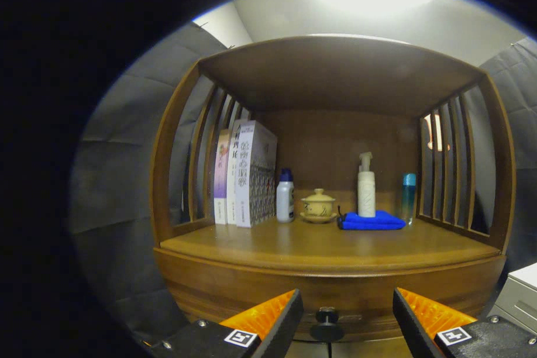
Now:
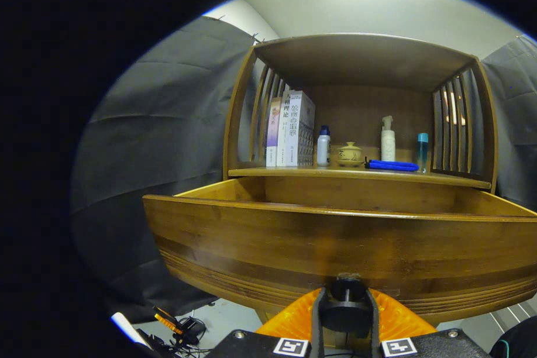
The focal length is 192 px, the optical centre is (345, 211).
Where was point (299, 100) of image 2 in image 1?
[250, 135]
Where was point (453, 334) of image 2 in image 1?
on the gripper
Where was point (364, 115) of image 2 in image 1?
[337, 150]
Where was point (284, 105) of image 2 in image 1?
[234, 141]
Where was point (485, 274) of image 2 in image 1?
out of view
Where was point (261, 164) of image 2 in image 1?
[207, 223]
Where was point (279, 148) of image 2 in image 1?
[229, 200]
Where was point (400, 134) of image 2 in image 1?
[381, 173]
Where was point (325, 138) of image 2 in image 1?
[286, 186]
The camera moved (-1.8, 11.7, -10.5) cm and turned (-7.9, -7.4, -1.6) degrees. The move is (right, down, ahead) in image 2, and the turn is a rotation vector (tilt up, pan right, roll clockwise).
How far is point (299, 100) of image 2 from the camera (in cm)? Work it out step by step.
Same point in image 1: (250, 135)
Lens distortion: too large to triangulate
Depth ≈ 42.3 cm
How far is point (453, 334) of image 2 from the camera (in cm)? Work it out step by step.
Same point in image 1: it moves with the camera, so can't triangulate
Depth ≈ 6.1 cm
